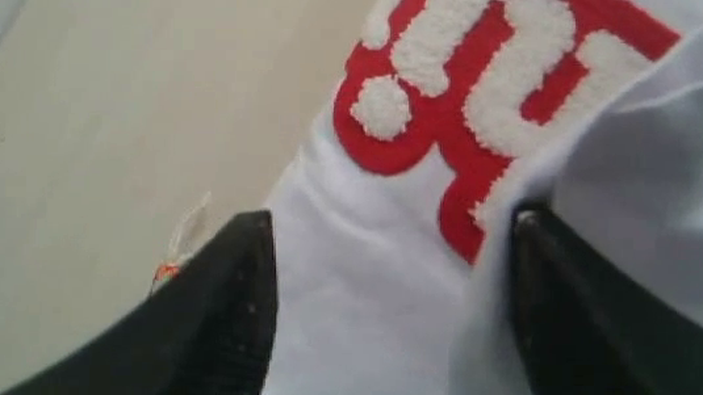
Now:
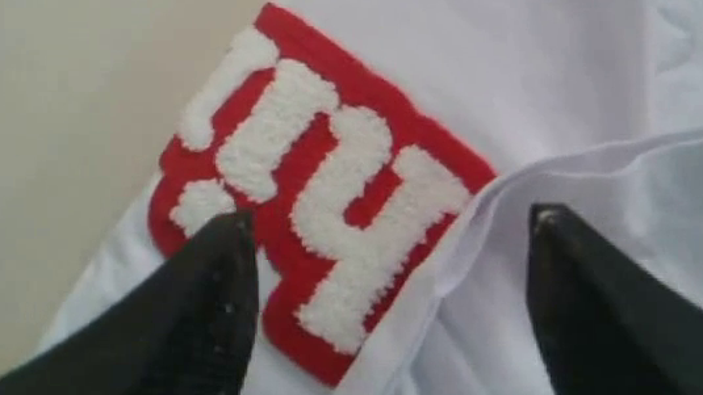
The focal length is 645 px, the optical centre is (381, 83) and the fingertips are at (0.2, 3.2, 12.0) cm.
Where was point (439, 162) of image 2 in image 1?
[632, 47]
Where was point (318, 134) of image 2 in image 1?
[492, 23]
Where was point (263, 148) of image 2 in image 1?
[435, 41]
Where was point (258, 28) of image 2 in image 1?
out of view
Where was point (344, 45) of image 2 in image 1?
out of view
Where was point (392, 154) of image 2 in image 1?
[575, 41]
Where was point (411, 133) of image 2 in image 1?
[599, 16]
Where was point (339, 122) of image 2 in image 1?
[515, 9]
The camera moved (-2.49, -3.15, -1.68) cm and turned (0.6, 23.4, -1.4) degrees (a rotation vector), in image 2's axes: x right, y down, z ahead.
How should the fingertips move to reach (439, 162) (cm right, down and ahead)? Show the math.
In image 1: (632, 47)
Lens distortion: small
Corrected for the turn = (632, 47) rotated by (-0.6, -23.4, 1.4) degrees = (358, 59)
Shift in y = 59 - 162 = -103 px
Pixels from centre = 59 - 83 = -24 px
Depth = (focal length × move down - pixels from centre × move ahead) / shift = (645 × (-3.15) - (-24) × (-1.68)) / (-103) = (-2031.75 - 40.32) / (-103) = -2072.07 / (-103) = 20.1 cm
Right of the camera = (x - centre x) × depth / focal length = (439 - 381) × 20.1 / 645 = 1.8 cm
Down from the camera = (y - centre y) × depth / focal length = (162 - 83) × 20.1 / 645 = 2.5 cm
From the fingertips = (right, down, depth) - fingertips = (1.8, 2.5, 20.1) - (0.2, 3.2, 12.0) = (1.6, -0.7, 8.1) cm
If I closed now, would that point be between the fingertips? no
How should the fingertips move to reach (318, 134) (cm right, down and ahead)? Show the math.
In image 1: (492, 23)
Lens distortion: small
Corrected for the turn = (492, 23) rotated by (-0.6, -23.4, 1.4) degrees = (226, 29)
Shift in y = 29 - 134 = -105 px
Pixels from centre = 29 - 83 = -54 px
Depth = (focal length × move down - pixels from centre × move ahead) / shift = (645 × (-3.15) - (-54) × (-1.68)) / (-105) = (-2031.75 - 90.72) / (-105) = -2122.47 / (-105) = 20.2 cm
Right of the camera = (x - centre x) × depth / focal length = (318 - 381) × 20.2 / 645 = -2.0 cm
Down from the camera = (y - centre y) × depth / focal length = (134 - 83) × 20.2 / 645 = 1.6 cm
From the fingertips = (right, down, depth) - fingertips = (-2.0, 1.6, 20.2) - (0.2, 3.2, 12.0) = (-2.2, -1.6, 8.2) cm
If I closed now, would that point be between the fingertips? no
